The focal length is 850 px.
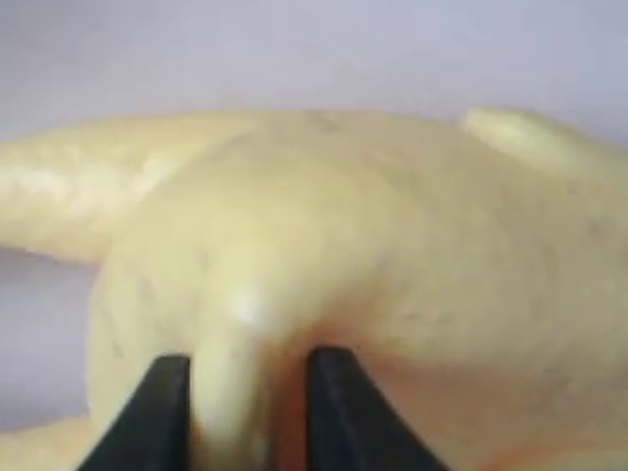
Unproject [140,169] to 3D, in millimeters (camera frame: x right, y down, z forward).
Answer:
(-28, -11, 134)

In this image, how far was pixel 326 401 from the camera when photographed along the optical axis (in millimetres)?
101

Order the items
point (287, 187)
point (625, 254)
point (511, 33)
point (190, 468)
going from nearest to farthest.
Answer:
point (190, 468), point (287, 187), point (625, 254), point (511, 33)

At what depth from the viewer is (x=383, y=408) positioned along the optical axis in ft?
0.333

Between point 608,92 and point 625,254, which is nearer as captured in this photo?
point 625,254

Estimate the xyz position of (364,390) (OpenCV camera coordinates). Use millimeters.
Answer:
(6, 19, 105)

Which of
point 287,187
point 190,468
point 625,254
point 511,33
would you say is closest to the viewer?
point 190,468

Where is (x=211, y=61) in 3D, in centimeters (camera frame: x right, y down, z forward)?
(-2.2, -3.8, 18.2)

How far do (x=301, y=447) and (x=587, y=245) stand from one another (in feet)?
0.185

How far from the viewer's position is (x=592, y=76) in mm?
189

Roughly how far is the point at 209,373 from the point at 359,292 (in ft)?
0.076

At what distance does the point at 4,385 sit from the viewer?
0.201 m

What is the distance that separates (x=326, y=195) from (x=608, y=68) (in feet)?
0.326

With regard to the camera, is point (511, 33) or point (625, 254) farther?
point (511, 33)

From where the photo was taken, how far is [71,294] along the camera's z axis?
0.195m

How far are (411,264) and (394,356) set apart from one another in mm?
13

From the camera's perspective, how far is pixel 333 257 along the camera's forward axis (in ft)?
0.370

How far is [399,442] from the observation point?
0.093 metres

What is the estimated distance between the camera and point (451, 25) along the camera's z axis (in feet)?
0.602

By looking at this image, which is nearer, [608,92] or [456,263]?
[456,263]

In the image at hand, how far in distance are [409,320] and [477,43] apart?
0.088m

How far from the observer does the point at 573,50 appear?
18.7 centimetres
